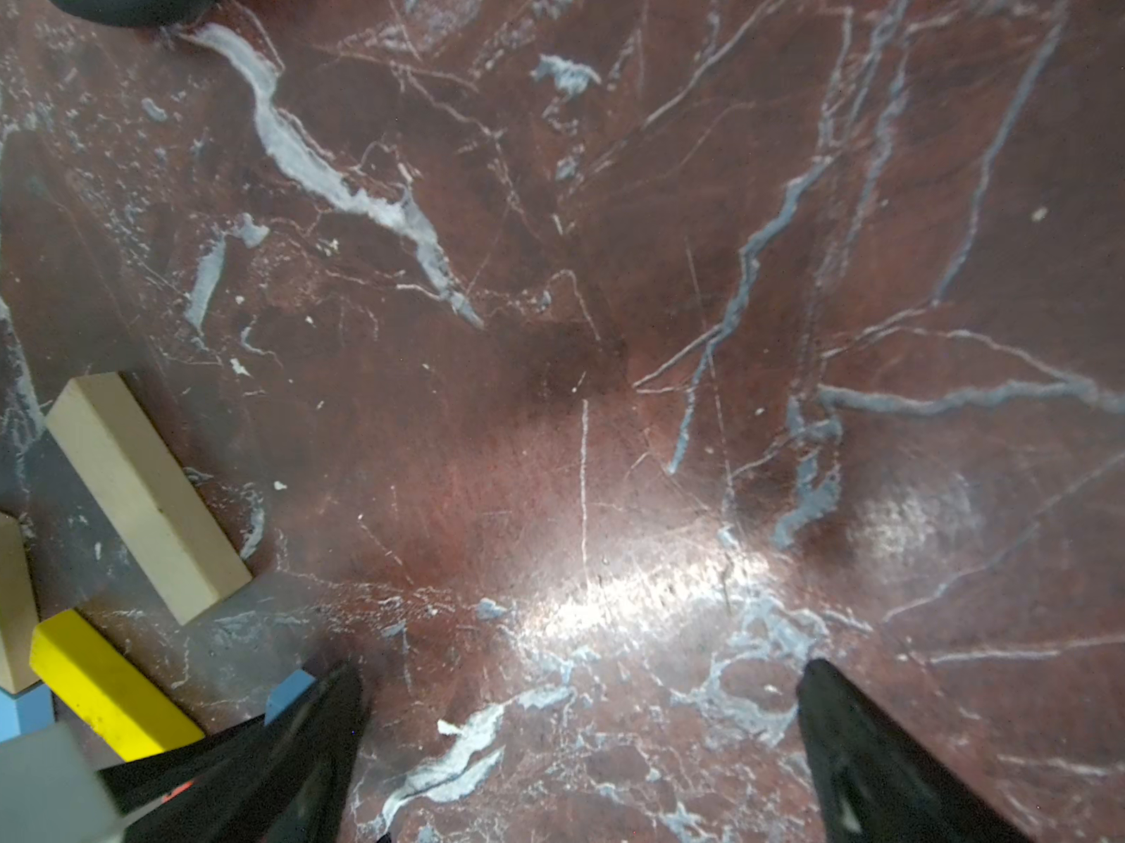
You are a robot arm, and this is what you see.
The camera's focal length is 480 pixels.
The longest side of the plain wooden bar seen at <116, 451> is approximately 3.5 inches.
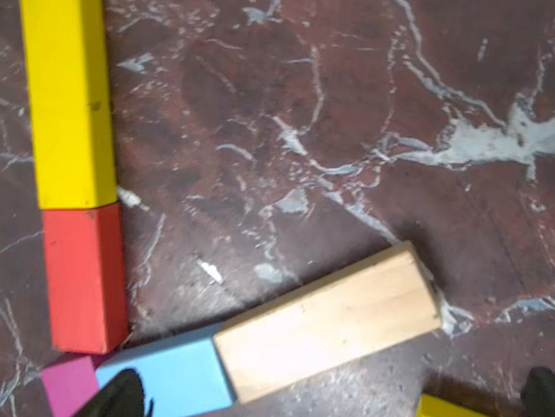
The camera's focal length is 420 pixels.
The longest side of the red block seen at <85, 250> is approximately 2.4 inches.
